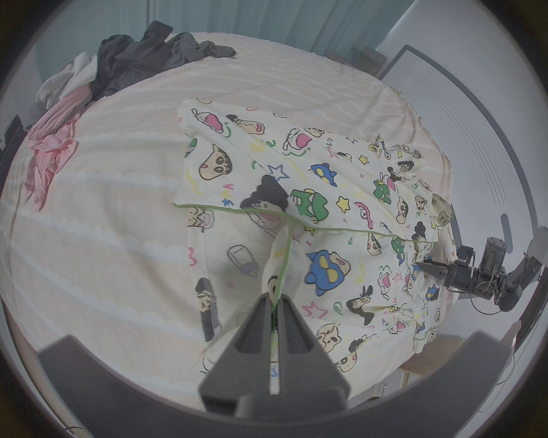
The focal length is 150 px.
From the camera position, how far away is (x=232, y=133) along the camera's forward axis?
6.80 inches

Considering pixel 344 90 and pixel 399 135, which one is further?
pixel 344 90

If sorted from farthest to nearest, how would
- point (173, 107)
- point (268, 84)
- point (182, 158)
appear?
point (268, 84)
point (173, 107)
point (182, 158)

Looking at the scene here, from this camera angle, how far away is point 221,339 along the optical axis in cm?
11.1

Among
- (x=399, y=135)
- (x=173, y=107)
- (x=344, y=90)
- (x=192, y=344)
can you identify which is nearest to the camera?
(x=192, y=344)

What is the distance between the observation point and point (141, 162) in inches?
5.73

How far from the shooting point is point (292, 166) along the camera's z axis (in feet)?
0.595

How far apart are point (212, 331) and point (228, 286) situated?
0.153 ft

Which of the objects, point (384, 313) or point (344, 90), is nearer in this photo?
point (384, 313)

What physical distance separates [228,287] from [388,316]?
23.7 cm

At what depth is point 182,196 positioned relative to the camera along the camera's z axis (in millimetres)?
145

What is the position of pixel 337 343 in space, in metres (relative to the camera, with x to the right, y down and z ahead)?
(0.077, 0.149, 0.134)

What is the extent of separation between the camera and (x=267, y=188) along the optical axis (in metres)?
0.160

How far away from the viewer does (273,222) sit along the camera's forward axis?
0.503ft

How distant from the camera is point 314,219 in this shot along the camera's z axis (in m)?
0.167

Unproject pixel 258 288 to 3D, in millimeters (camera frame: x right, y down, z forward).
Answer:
(-15, 69, 137)

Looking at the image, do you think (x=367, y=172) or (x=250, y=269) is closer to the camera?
(x=250, y=269)

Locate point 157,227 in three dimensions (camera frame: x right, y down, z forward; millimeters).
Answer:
(-123, 8, 132)

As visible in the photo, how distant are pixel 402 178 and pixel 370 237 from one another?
0.237 metres

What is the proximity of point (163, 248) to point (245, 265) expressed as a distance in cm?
8.5

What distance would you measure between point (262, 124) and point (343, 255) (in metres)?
0.219

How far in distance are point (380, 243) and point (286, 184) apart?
164 millimetres

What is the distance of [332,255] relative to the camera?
16.1 centimetres
